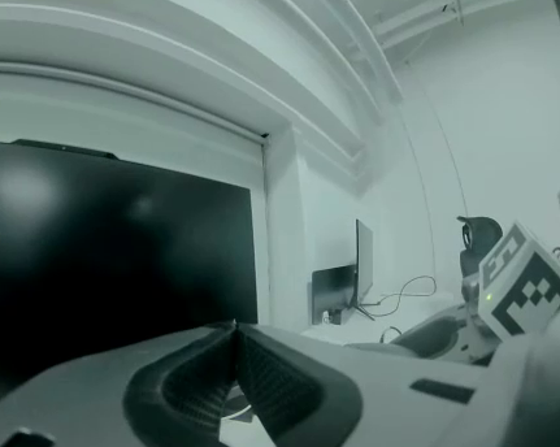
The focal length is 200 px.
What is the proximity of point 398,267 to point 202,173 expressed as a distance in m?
1.588

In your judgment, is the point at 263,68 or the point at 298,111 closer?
the point at 263,68

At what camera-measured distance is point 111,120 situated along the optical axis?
1.651ft

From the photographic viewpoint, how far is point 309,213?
0.981 m

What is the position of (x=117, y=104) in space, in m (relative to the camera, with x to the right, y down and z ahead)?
(-0.592, -0.477, 0.524)

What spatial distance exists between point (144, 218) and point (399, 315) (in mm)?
1105

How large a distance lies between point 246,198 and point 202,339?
248 mm

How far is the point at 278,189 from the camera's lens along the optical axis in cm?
103.3

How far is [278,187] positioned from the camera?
1034 mm

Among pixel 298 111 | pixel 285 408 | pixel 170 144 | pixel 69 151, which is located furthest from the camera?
pixel 298 111

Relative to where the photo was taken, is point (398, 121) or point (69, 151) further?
point (398, 121)

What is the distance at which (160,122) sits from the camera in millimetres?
661

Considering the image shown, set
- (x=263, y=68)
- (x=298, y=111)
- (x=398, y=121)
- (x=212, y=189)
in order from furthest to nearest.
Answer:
(x=398, y=121)
(x=298, y=111)
(x=263, y=68)
(x=212, y=189)

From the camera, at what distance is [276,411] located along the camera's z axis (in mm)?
66

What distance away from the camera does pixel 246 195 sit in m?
0.309

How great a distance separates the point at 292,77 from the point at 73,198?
1.152 m

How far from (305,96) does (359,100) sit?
36.3cm

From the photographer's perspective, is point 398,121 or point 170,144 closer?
point 170,144

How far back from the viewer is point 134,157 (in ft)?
1.858

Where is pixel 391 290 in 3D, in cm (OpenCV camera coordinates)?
(92.2, 52.4, 150.7)

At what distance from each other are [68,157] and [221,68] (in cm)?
83.9

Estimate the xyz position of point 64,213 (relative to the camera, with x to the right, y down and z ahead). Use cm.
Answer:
(-20.2, -1.2, 11.7)

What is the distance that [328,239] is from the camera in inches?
44.62
